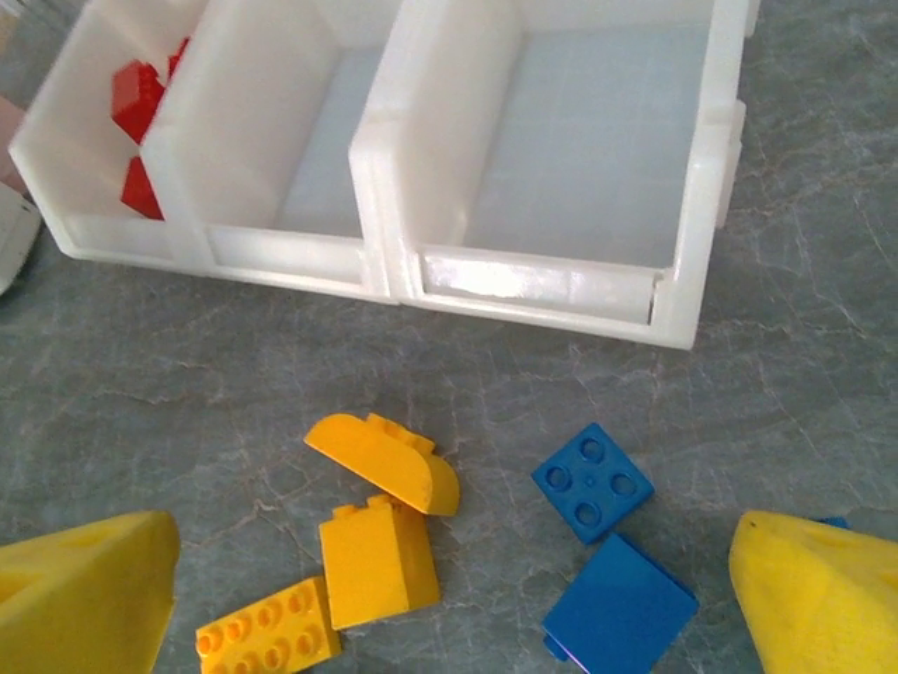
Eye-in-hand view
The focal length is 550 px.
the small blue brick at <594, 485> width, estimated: 1.2 in.
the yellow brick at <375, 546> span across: 1.6 in.
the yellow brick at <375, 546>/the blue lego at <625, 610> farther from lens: The yellow brick.
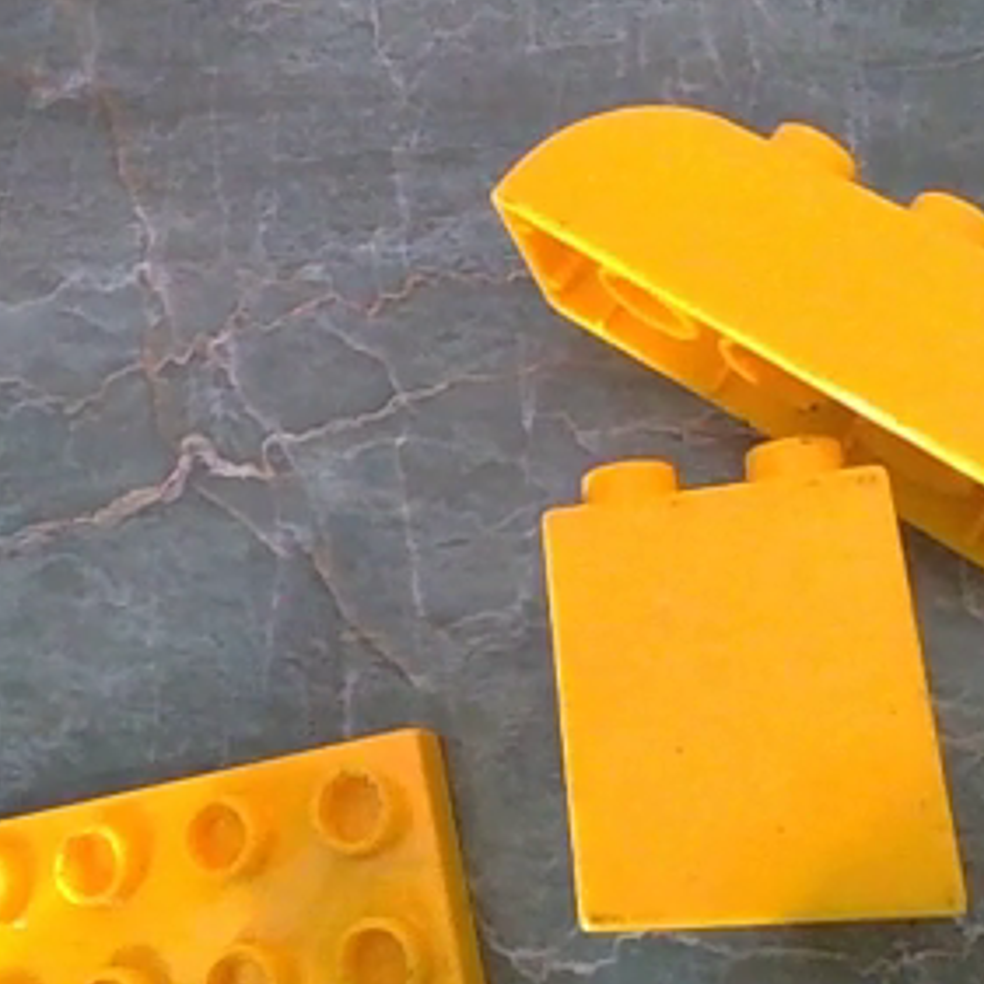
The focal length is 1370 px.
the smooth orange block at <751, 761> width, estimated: 1.2 in.
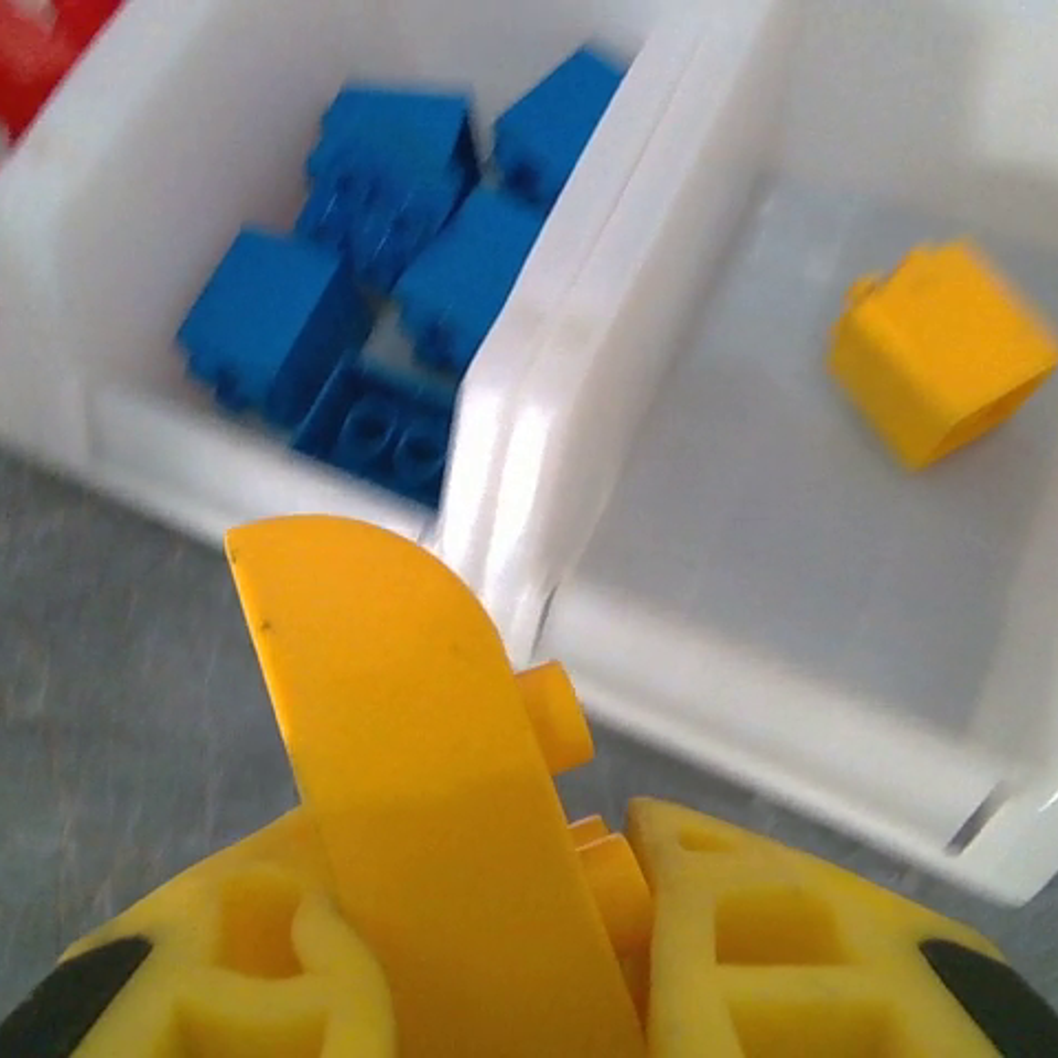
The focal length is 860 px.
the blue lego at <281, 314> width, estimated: 1.5 in.
